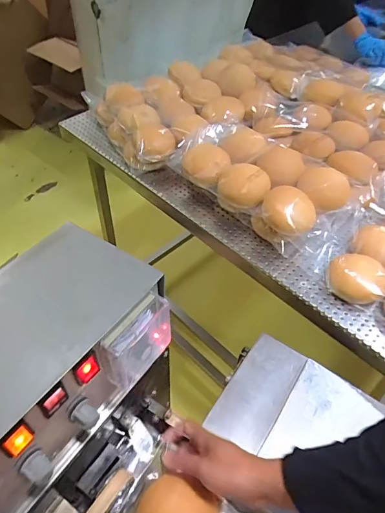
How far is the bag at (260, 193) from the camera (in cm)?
78.0
